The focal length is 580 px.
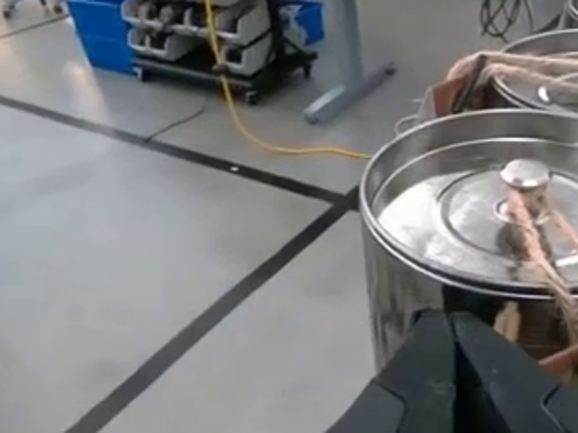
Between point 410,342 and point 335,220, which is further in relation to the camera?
point 335,220

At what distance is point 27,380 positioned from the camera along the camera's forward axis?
5.353 ft

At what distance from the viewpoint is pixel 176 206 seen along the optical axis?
2.245 m

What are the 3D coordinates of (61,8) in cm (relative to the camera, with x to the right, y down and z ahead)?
(-164.1, -153.8, 474.0)

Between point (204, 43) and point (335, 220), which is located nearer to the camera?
point (335, 220)

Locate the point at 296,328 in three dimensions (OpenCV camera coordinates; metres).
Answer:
(0.025, 0.306, 1.593)

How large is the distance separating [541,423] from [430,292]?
4.9cm

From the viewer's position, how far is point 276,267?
6.024 feet

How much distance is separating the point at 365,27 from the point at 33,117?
1.942 m

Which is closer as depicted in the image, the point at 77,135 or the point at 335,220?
the point at 335,220

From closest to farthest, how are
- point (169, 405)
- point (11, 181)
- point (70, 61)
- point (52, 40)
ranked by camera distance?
point (169, 405) < point (11, 181) < point (70, 61) < point (52, 40)

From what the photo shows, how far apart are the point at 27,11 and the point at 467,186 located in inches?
209.22

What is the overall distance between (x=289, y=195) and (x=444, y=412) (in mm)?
2130

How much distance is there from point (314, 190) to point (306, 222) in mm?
207

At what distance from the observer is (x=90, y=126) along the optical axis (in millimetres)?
2975

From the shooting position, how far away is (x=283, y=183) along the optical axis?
2.276 meters

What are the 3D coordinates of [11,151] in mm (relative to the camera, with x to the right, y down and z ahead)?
(-1202, -283, 2850)

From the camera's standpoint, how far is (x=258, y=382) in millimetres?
1459

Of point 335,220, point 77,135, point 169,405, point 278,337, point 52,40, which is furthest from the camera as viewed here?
point 52,40

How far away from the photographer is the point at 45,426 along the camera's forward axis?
4.881ft

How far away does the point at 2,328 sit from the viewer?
72.39 inches

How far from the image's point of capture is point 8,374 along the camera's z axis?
1.667 metres

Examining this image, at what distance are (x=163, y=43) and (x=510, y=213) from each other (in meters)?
3.318
